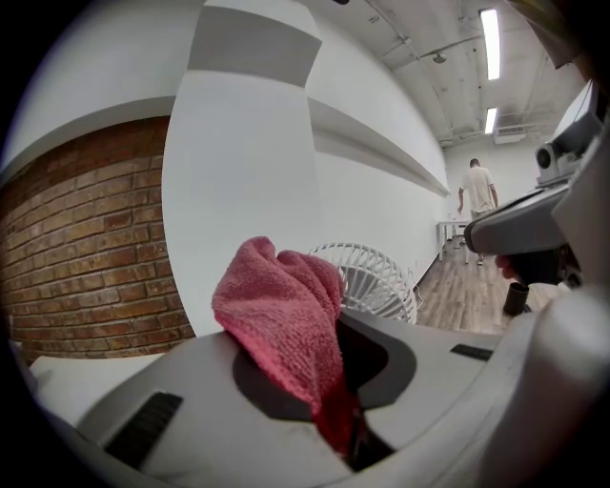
Operator: Taking depth into account, what's the distance between the surface at <190, 301> and the surface at <370, 189>?
Robot: ~101 cm
Operator: Compute the depth of the surface at <190, 301> in camera coordinates.
Robot: ~24 cm
Operator: How much more distant from the viewpoint is the surface at <408, 214> than the surface at <301, 181>?
Robot: ~87 cm
Operator: Range to the surface at <200, 296>?
Robot: ~25 cm
Operator: From the camera's point of view, which is nearer: the surface at <387, 170> or the surface at <370, 189>?
Robot: the surface at <370, 189>
Operator: Is the surface at <294, 202> less than 30 cm out from the lens? (Y/N)
Robot: N
Operator: Estimate how far the surface at <387, 170> lies from the surface at <200, 296> in the physical scene.
Robot: ~133 cm
Operator: how far is it the surface at <301, 181> to the surface at <408, 214>
Robot: ~129 cm
